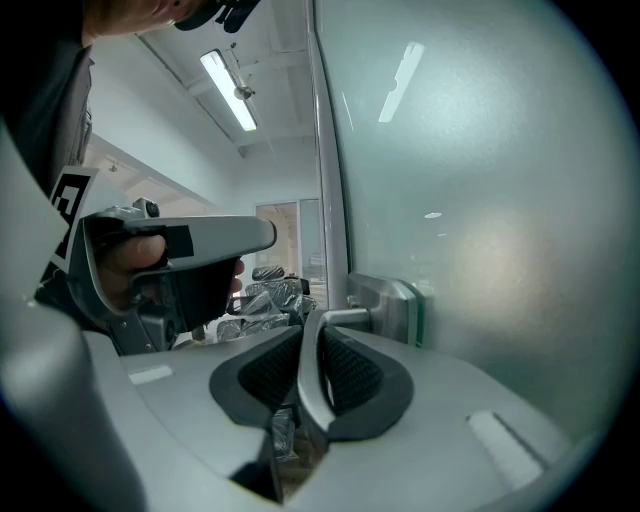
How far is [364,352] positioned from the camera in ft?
0.358

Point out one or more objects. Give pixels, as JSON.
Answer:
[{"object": "handle", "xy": [340, 317]}]

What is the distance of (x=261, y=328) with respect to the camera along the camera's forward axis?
1.039m
